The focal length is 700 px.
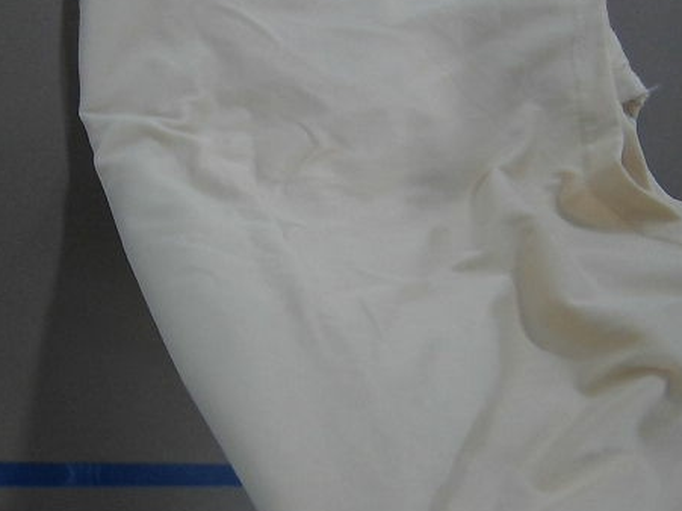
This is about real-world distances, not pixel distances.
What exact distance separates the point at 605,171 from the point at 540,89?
0.181 feet

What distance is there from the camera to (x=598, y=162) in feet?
1.25

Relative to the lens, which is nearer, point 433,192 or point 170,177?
point 170,177

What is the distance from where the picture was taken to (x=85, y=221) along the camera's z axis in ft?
0.95

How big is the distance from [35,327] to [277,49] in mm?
158

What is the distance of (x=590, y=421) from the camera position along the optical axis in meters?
0.34

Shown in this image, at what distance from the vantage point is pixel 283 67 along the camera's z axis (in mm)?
314

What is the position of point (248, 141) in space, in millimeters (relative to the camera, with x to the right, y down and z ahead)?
(-40, -49, 304)

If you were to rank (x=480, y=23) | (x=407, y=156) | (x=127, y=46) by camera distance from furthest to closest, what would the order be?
(x=480, y=23) > (x=407, y=156) > (x=127, y=46)

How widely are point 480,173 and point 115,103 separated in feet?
0.59

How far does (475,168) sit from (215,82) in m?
0.14

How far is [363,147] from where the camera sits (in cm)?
32.8

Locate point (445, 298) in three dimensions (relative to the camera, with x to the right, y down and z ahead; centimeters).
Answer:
(4.8, 2.0, 32.9)

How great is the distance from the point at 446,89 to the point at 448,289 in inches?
3.96

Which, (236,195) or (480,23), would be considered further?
(480,23)

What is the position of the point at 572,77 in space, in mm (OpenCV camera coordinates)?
(122, -94, 384)

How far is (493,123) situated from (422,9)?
0.219ft

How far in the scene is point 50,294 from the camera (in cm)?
28.5

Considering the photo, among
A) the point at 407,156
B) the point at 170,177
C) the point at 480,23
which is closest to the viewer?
the point at 170,177

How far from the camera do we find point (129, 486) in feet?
0.96

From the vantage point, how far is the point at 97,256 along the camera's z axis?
29.2cm

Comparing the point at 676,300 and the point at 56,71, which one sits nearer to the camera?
the point at 56,71

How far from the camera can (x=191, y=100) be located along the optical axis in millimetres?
296
